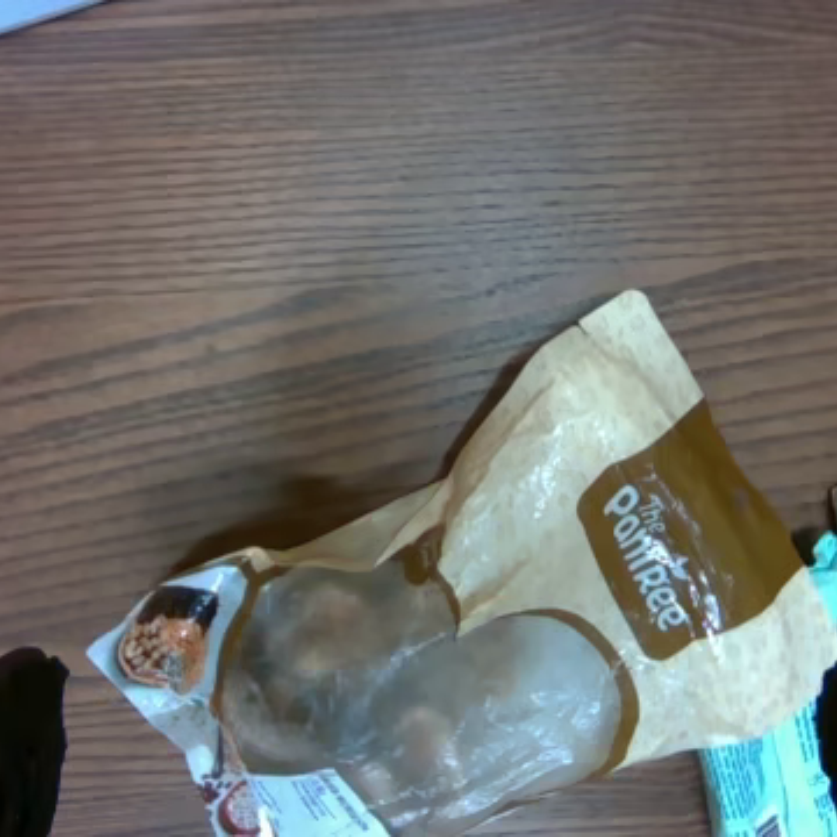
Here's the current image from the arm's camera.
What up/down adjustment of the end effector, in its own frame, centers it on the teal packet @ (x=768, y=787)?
16.2 centimetres down.
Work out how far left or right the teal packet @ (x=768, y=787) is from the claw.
11.1 centimetres right.
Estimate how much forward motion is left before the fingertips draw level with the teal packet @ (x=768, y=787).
11.8 centimetres.
